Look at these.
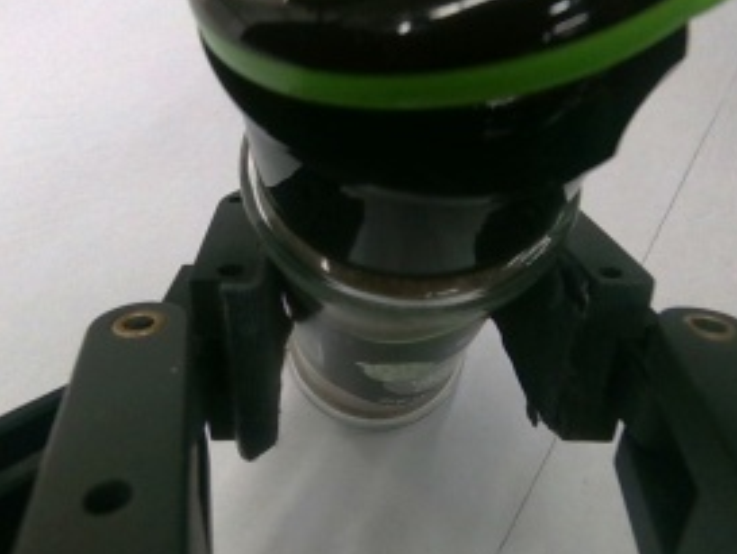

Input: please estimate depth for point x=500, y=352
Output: Approximately 145mm.
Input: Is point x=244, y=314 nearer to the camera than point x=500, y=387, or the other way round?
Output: That would be point x=244, y=314.
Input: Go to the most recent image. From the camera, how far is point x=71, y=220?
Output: Roughly 155mm from the viewpoint.
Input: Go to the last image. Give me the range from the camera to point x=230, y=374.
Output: It's about 64mm away.
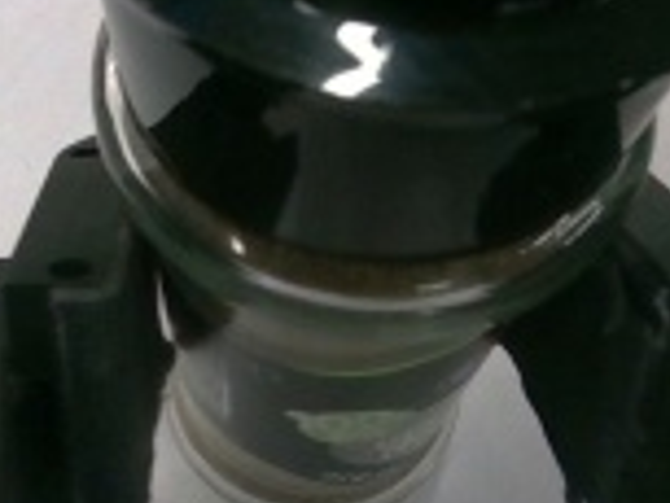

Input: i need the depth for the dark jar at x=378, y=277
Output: Its depth is about 56mm.
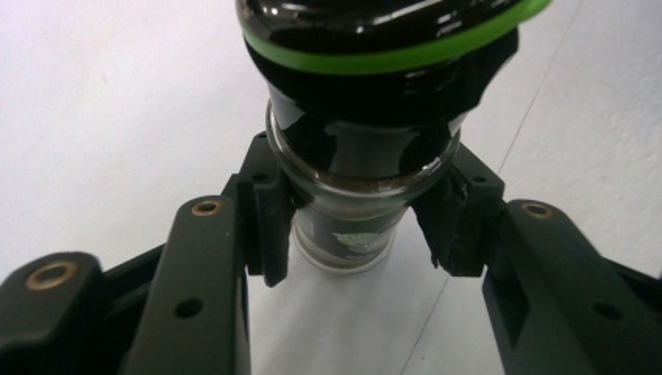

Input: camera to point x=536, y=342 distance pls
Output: Roughly 41mm from the viewpoint.
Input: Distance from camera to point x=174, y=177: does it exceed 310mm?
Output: no
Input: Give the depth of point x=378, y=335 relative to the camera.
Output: Depth: 127mm.
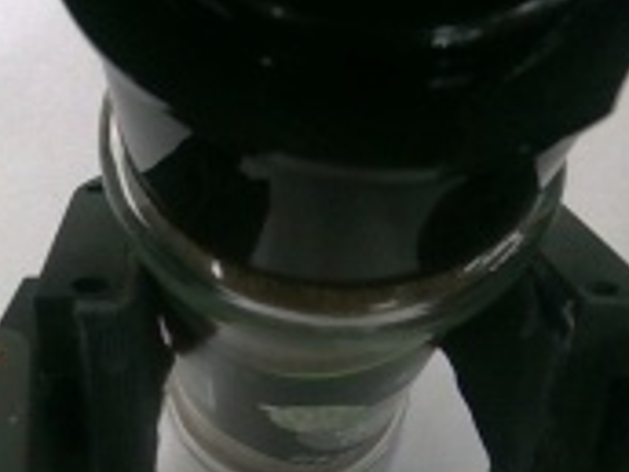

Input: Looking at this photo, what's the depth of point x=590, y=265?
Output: Approximately 67mm.
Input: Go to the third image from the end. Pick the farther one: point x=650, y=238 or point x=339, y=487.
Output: My answer is point x=339, y=487.
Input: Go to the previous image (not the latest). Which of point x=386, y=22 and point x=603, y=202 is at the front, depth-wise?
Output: Point x=386, y=22 is in front.
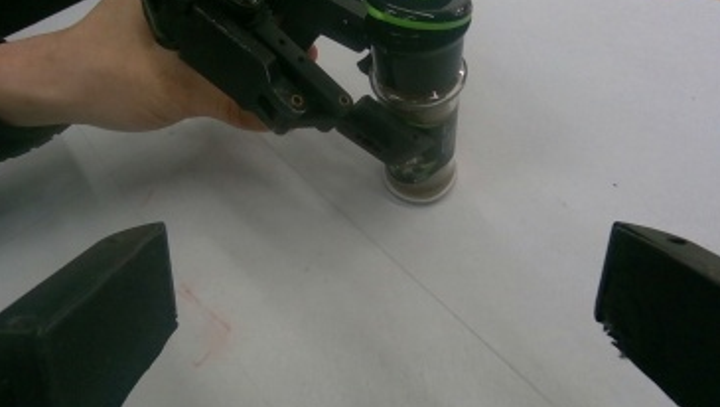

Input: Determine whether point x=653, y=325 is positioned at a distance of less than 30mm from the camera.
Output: no
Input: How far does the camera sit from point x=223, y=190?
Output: Close to 265mm.
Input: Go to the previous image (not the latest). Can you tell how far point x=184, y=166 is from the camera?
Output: It's roughly 47mm from the lens.
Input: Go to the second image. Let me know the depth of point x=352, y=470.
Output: Looks like 99mm.
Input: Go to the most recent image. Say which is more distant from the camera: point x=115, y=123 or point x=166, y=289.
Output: Point x=115, y=123 is further.
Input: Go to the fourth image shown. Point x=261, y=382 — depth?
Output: 71mm from the camera.
